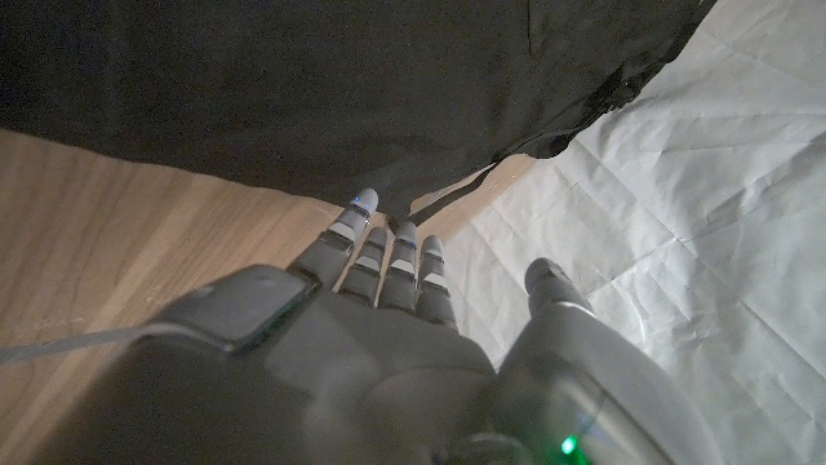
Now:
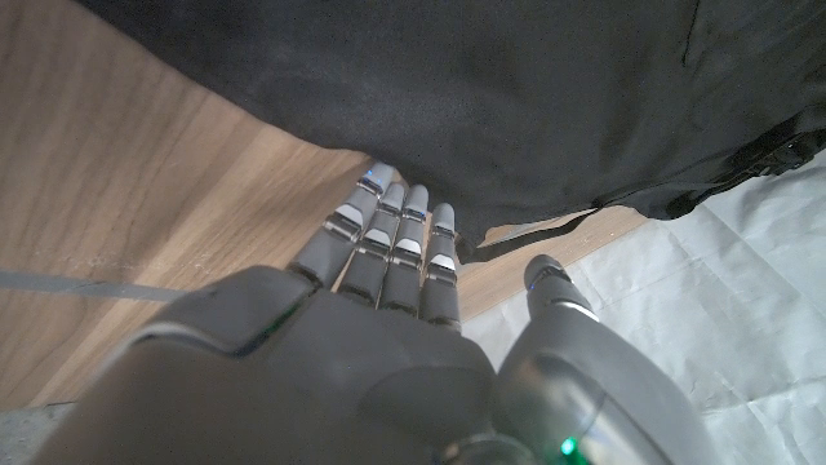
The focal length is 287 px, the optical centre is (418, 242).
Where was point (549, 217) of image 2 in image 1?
[459, 179]
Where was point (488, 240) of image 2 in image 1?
[414, 210]
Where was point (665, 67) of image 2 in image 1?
[519, 56]
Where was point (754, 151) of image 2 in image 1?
[599, 96]
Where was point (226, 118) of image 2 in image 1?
[162, 172]
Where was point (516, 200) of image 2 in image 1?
[429, 172]
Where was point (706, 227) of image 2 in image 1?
[579, 157]
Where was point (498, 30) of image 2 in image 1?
[386, 60]
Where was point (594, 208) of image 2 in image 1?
[494, 162]
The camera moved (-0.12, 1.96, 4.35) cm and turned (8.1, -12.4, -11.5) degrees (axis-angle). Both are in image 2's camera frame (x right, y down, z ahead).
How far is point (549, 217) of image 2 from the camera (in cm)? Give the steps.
Match in image 1: (459, 179)
Lens distortion: small
Without the rotation = (459, 179) rotated by (-8.1, 12.4, 11.5) degrees = (532, 234)
Disparity in x = 532 - 549 = -17 px
Pixels from centre = 532 - 418 = 114 px
Depth = (focal length * move right - pixels from centre * move ahead) / disparity = (287 * (-0.12) - 114 * 4.35) / (-17) = (-34.44 - 495.9) / (-17) = -530.34 / (-17) = 31.2 cm
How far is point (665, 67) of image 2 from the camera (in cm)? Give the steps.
Match in image 1: (519, 56)
Lens distortion: small, but non-square pixels can throw off triangulation
Depth by eye ~ 18.9 cm
